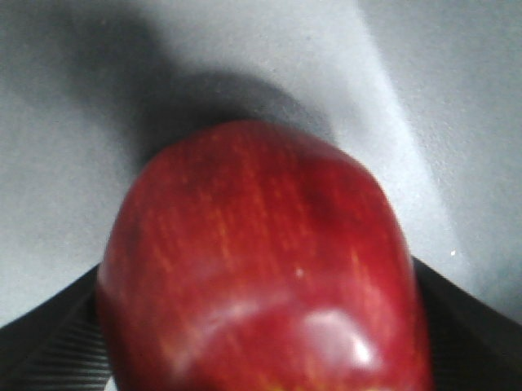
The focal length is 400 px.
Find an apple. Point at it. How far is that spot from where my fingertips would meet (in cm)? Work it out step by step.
Where the fingertips would meet: at (260, 283), depth ~ 12.0 cm
Apple: at (256, 272), depth ~ 7.1 cm
Ahead = object depth - fingertip depth = 7.1 - 12.0 = -4.9 cm
Right of the fingertips ~ -0.1 cm
Down from the fingertips ~ -1.4 cm
Straight-line distance = sqrt(ahead**2 + right**2 + down**2) = sqrt((-4.9)**2 + (-0.1)**2 + (-1.4)**2) = 5.1 cm
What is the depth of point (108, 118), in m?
0.109
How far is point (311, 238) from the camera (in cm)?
7.4
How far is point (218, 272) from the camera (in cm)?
7.2
